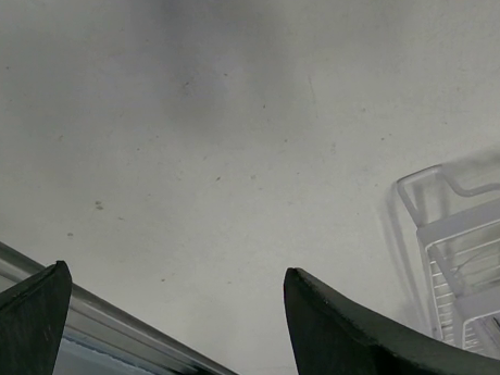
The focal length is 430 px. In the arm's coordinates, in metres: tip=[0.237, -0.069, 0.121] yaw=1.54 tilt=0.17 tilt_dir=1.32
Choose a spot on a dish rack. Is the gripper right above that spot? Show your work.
Dish rack: pixel (483, 269)
Where the gripper would land: (147, 81)
Gap right in the image ≈ 0.332 m
Gap up in the image ≈ -0.250 m
Image right, in the arm's axes = (cos(yaw), sin(yaw)) = (cos(1.54), sin(1.54)) = (0.031, 1.000)
Image up, in the arm's axes = (-sin(yaw), cos(yaw)) = (-1.000, 0.031)
Move = gap right · image right + gap up · image up = 0.332 · (0.031, 1.000) + (-0.250) · (-1.000, 0.031) = (0.260, 0.324) m
Goal = tip + move = (0.237, -0.069) + (0.260, 0.324) = (0.497, 0.255) m
Length of the move = √(0.260² + 0.324²) = 0.415 m
Lined up (within 0.02 m)? 0.415 ≥ 0.02, so no
